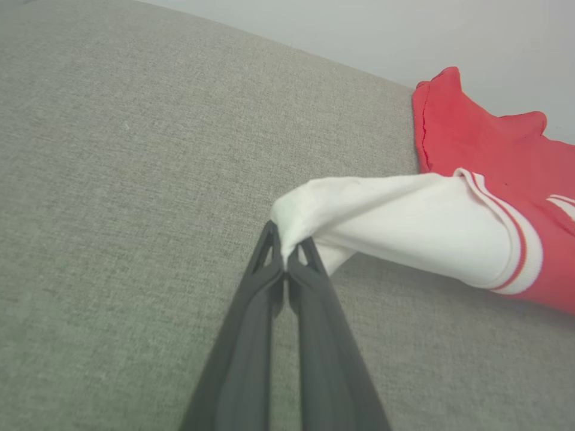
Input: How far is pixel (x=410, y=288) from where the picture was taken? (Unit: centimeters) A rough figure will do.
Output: 16
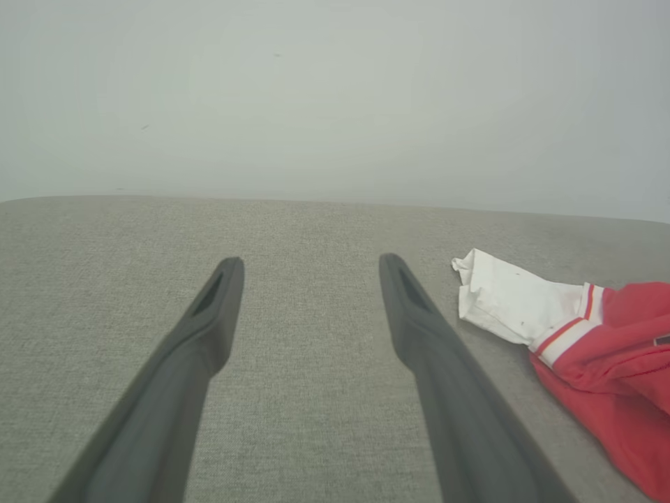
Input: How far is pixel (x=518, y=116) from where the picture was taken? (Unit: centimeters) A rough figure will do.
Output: 59
